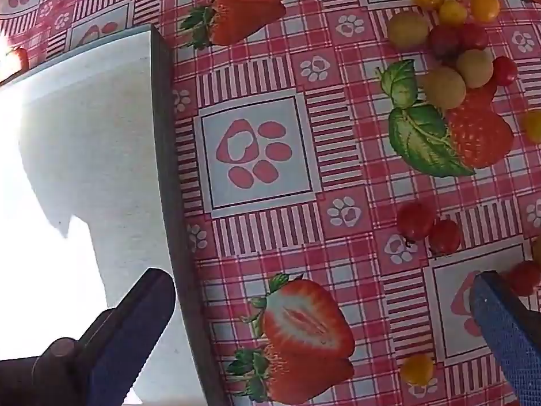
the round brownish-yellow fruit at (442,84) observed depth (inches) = 7.8
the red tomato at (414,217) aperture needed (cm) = 2.1
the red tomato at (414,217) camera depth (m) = 0.190
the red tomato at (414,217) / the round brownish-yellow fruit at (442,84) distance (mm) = 80
